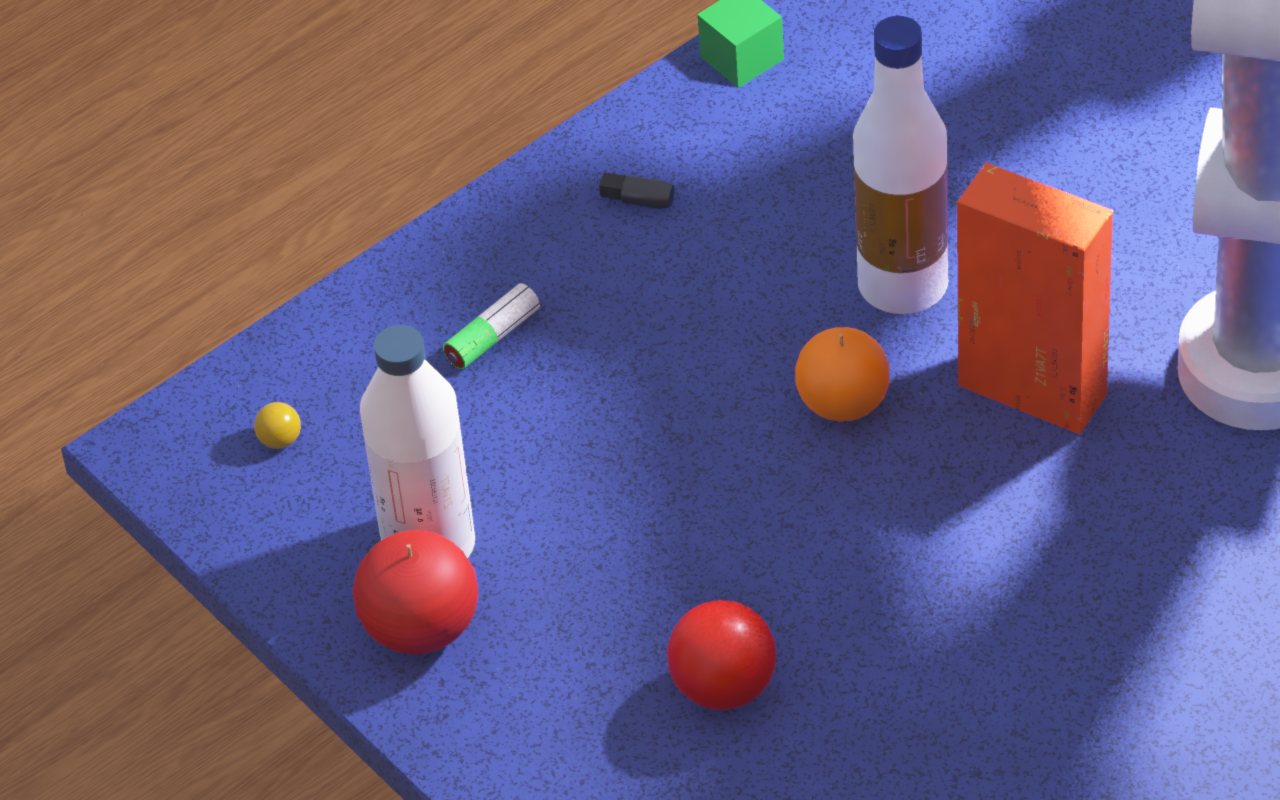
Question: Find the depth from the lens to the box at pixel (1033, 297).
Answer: 281 cm

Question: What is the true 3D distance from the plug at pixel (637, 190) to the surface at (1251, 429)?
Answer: 45 cm

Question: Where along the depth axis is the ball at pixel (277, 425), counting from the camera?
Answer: 289 cm

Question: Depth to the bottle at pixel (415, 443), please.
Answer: 274 cm

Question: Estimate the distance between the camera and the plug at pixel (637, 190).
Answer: 302 cm

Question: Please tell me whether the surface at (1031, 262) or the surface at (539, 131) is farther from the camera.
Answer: The surface at (539, 131)

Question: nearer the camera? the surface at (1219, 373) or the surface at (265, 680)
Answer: The surface at (1219, 373)

